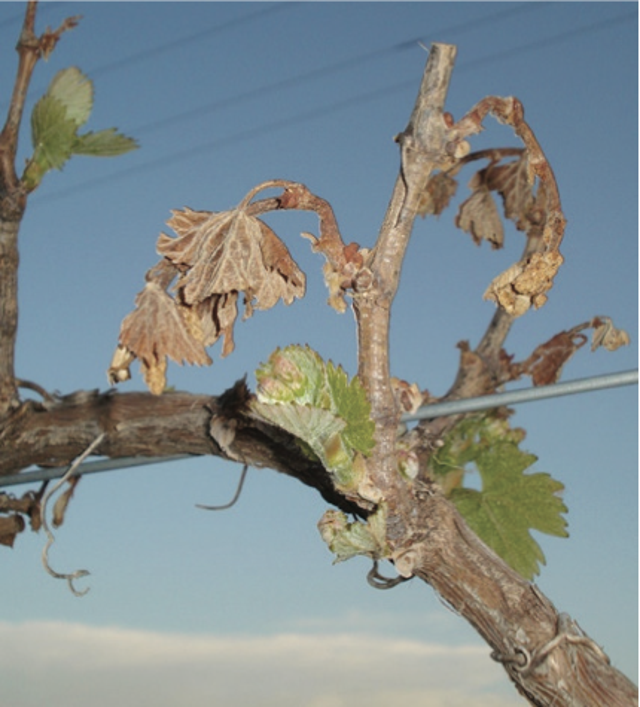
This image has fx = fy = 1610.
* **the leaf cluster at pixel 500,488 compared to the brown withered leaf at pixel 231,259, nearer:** brown withered leaf
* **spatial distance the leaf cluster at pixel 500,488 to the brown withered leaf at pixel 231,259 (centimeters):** 19
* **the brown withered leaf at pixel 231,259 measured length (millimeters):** 43
